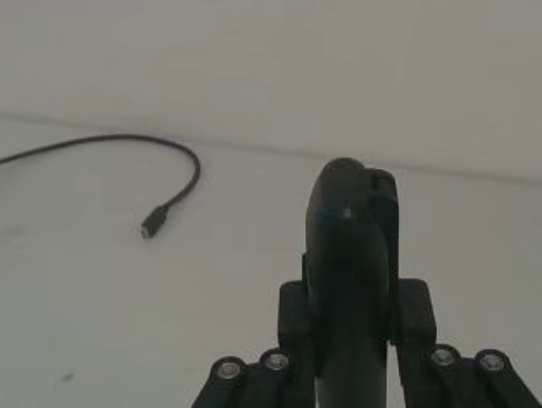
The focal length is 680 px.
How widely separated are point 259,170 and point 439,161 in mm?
187

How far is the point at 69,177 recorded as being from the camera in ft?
2.088

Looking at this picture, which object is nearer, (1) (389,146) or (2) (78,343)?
(2) (78,343)

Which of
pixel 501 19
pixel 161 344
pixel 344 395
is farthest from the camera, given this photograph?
pixel 501 19

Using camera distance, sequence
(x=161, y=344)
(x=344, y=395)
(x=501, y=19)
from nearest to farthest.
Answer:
1. (x=344, y=395)
2. (x=161, y=344)
3. (x=501, y=19)

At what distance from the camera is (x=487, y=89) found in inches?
24.69

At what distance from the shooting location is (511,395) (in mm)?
140

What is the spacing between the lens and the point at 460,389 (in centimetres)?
14.3

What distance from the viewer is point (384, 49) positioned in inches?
25.21

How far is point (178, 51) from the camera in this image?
713mm

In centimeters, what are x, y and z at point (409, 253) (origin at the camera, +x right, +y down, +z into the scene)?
(10.8, 3.8, 52.3)

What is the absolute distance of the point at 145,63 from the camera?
734 millimetres

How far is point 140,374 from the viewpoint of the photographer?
0.423m

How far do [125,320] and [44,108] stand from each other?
0.427 meters

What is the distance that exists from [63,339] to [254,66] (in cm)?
35.2

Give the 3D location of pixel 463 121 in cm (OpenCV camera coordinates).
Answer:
(18.9, -8.1, 65.3)

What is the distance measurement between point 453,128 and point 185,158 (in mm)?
264

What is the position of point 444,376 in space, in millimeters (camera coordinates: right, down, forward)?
(38, 37, 147)

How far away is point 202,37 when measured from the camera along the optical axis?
69.6 centimetres

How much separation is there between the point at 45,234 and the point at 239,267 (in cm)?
16.3

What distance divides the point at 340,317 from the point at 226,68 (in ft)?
1.885

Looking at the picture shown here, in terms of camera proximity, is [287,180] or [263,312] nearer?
[263,312]

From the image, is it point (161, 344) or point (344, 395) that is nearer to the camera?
point (344, 395)
